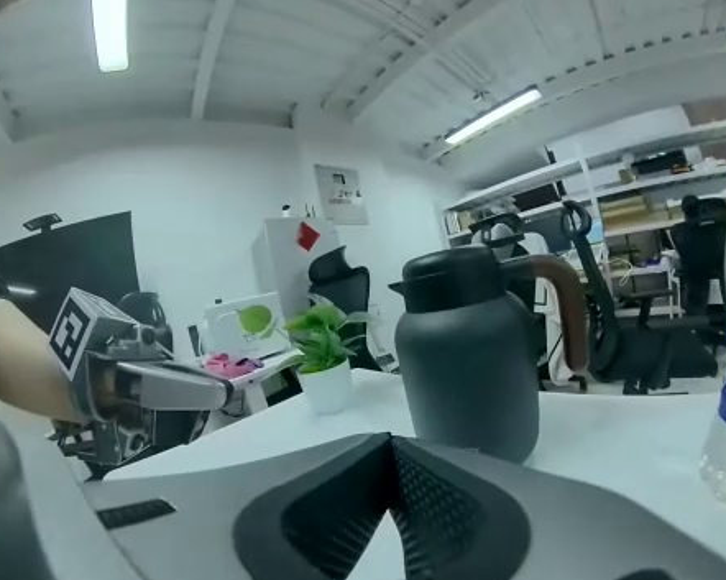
Judge whether the surface at (191,224) lies more than 1 metre away from the camera. (yes/no)
Answer: yes
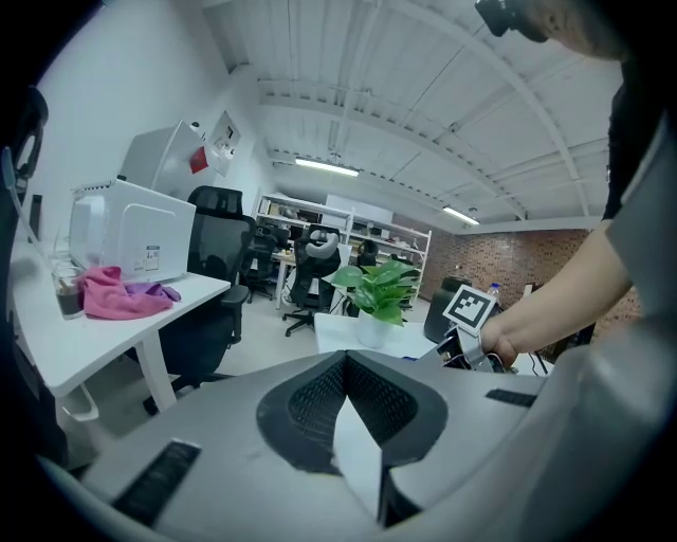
Judge whether the surface at (259,317) lies more than 1.1 metres away from the camera. (yes/no)
Answer: yes
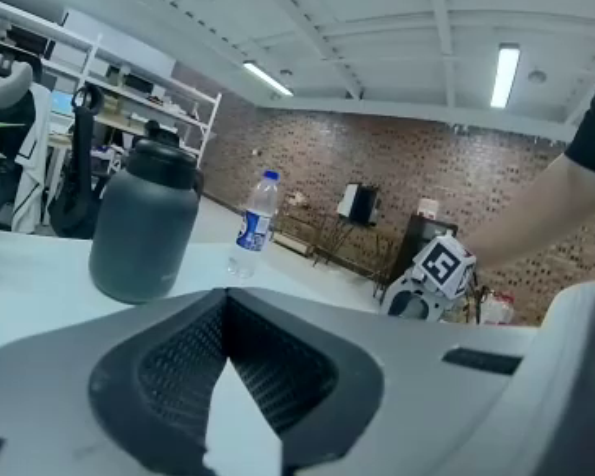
Judge whether the surface at (323,198) lies more than 3 metres away from the camera. (yes/no)
Answer: yes
